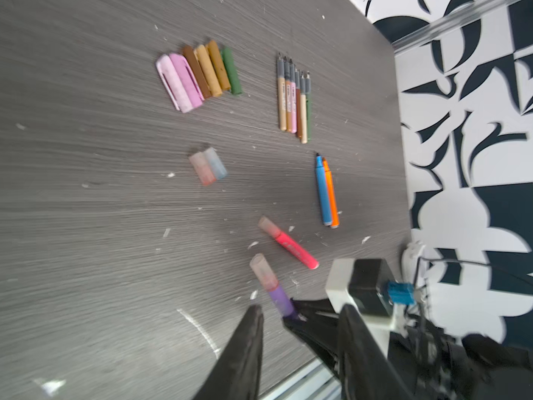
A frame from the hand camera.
the orange marker at (329, 179) left/right of gripper: Right
finger-to-pink translucent cap at (258, 264) gap: 6.5 in
